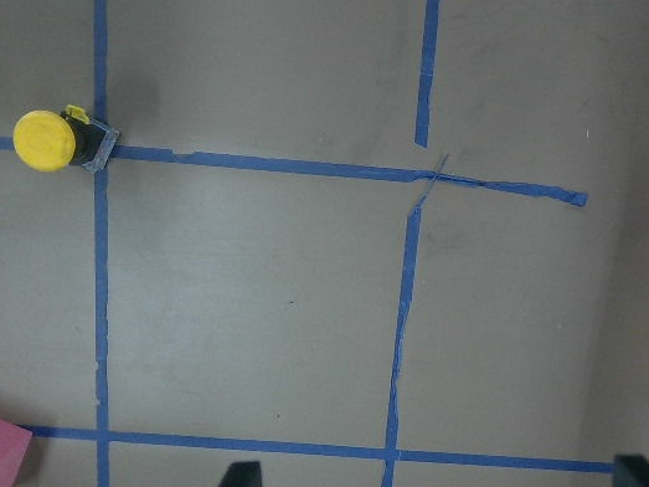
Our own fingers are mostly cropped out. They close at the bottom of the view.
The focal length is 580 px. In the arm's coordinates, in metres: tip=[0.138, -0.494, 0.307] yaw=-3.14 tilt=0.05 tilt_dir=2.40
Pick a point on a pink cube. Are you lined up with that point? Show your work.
Pink cube: pixel (9, 439)
Spot straight below the gripper: (395, 284)
Offset right in the image ≈ -0.316 m
Offset up in the image ≈ -0.118 m
Image right, in the arm's axes = (cos(yaw), sin(yaw)) = (cos(-3.14), sin(-3.14)) = (-1.000, -0.002)
Image up, in the arm's axes = (-sin(yaw), cos(yaw)) = (0.002, -1.000)
Move = offset right × image right + offset up × image up = -0.316 × (-1.000, -0.002) + (-0.118) × (0.002, -1.000) = (0.316, 0.119) m
Goal = tip + move = (0.138, -0.494) + (0.316, 0.119) = (0.454, -0.375) m
Distance to move = √(0.316² + 0.119²) = 0.338 m
Lined up (within 0.02 m)? 0.338 ≥ 0.02, so no
